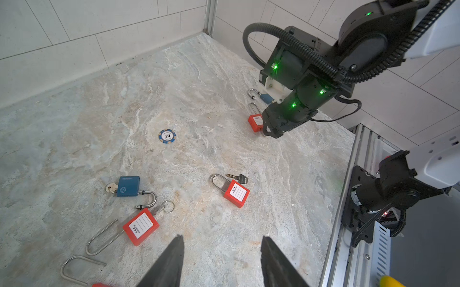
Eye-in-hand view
Q1. To approach the key located at (241, 178) from its side facing away from the gripper, should you come in from the right or left, in the camera's view?
A1. right

Q2. Assuming the lens faces north, is the blue poker chip located at (166, 135) west or east of the key located at (241, 178)?
A2. west

Q3. From the wrist camera's view, which side of the blue poker chip located at (166, 135) faces away from the gripper: right or left?
A3. left

